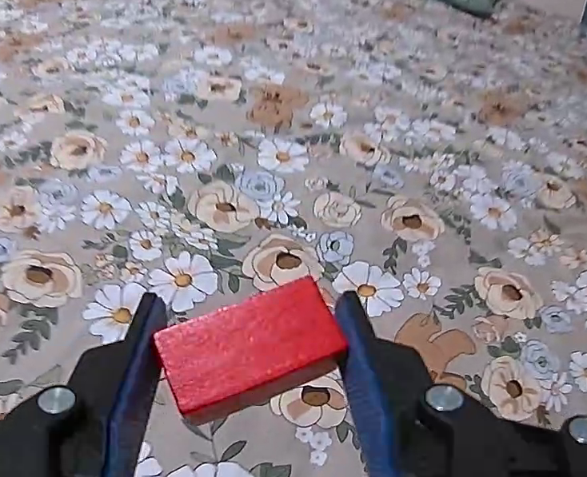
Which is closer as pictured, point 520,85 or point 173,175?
point 173,175

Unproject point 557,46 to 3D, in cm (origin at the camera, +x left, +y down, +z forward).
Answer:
(-92.2, -62.3, 141.1)

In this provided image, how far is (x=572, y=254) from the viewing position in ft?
2.132

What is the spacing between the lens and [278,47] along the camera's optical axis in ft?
3.385

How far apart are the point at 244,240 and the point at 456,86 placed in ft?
2.257

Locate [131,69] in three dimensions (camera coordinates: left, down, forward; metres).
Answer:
(0.308, -0.321, 0.863)

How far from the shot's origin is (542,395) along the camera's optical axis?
1.529 feet

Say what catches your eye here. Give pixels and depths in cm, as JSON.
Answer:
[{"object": "flat red wooden block", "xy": [250, 353], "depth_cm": 10.3}]

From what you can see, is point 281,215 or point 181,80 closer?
point 281,215

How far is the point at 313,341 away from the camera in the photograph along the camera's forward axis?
4.05 inches

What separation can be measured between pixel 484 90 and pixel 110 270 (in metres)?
0.897

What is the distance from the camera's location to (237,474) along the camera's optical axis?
0.370 meters

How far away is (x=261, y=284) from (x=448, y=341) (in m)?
0.214

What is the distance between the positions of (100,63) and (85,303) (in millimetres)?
596

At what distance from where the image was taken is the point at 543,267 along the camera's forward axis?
621 mm

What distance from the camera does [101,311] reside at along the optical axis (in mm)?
474

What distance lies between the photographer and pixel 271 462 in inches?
15.11

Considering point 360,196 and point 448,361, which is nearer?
point 448,361
